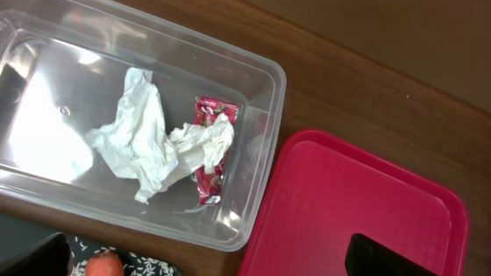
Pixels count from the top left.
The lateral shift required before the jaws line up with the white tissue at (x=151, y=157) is 63 mm left.
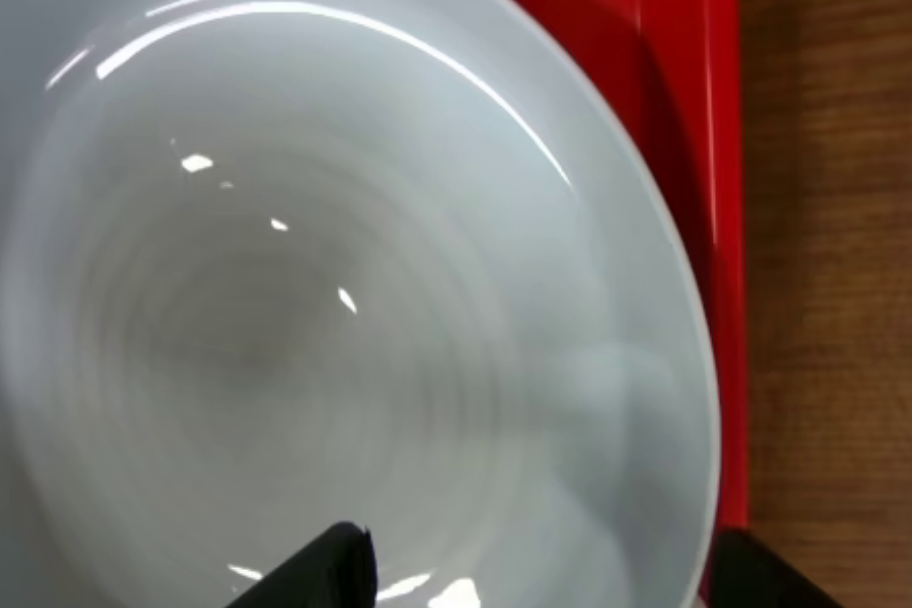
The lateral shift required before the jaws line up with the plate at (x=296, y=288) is 51 mm left.
